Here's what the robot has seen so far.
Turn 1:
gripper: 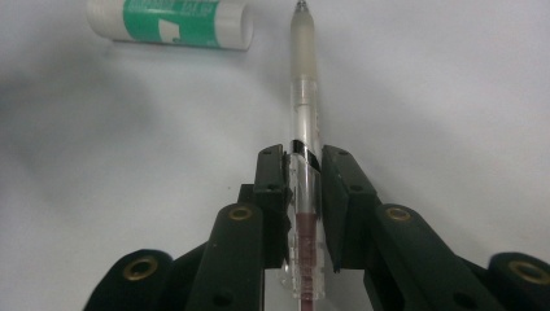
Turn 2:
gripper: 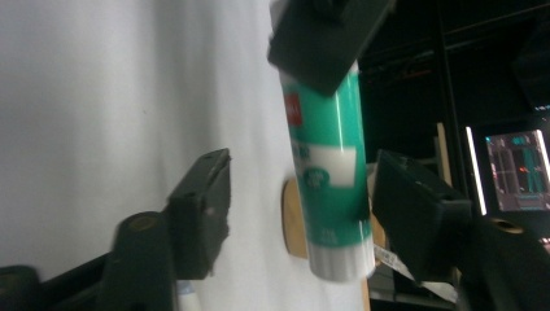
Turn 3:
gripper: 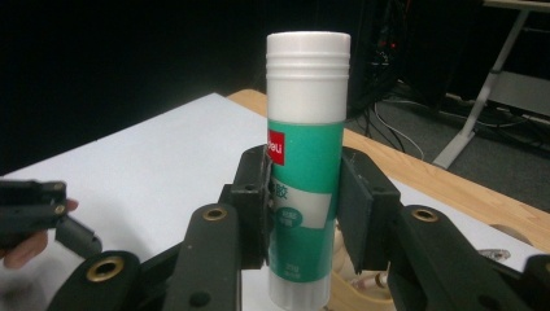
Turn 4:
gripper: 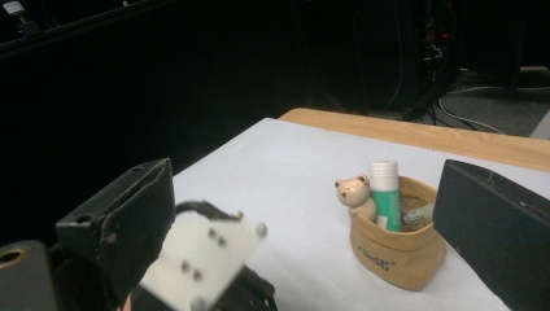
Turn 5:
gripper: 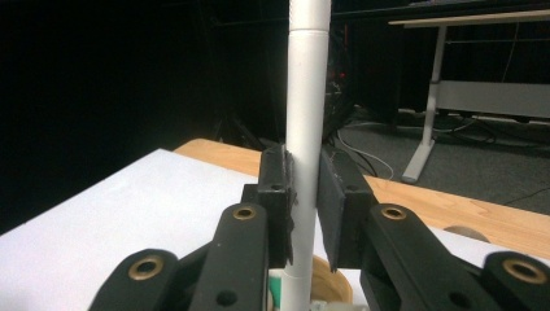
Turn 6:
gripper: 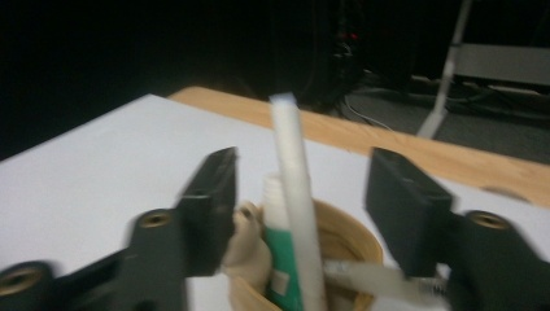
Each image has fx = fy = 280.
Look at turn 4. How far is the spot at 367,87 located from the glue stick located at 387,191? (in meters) 1.469 m.
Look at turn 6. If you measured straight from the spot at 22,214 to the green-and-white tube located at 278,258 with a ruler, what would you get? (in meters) 0.306 m.
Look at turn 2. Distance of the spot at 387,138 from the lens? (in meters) 1.681 m.
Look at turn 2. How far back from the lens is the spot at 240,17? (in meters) 0.243 m.
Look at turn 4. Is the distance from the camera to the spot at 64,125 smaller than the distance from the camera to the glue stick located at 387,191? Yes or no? No.
